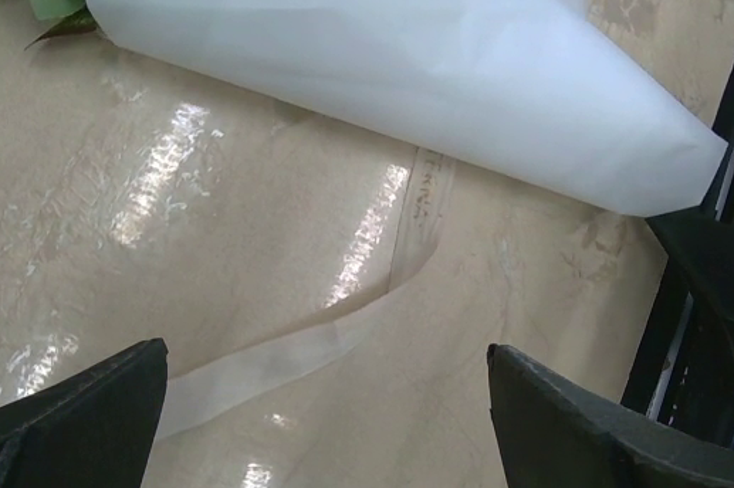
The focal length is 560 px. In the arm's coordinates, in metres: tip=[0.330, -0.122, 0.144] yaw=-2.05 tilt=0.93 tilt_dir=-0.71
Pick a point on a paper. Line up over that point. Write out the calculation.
Paper: at (395, 27)
Spot straight below the gripper: (257, 329)
Gap right in the image ≈ 0.046 m
Gap up in the image ≈ 0.130 m
Image right, in the arm's axes = (cos(yaw), sin(yaw)) = (cos(-2.05), sin(-2.05)) = (-0.461, -0.887)
Image up, in the arm's axes = (-sin(yaw), cos(yaw)) = (0.887, -0.461)
Move = gap right × image right + gap up × image up = 0.046 × (-0.461, -0.887) + 0.130 × (0.887, -0.461) = (0.094, -0.101) m
Goal = tip + move = (0.330, -0.122) + (0.094, -0.101) = (0.424, -0.223) m
Length of the move = √(0.094² + (-0.101)²) = 0.138 m
Already lined up (within 0.02 m)? 0.138 ≥ 0.02, so no
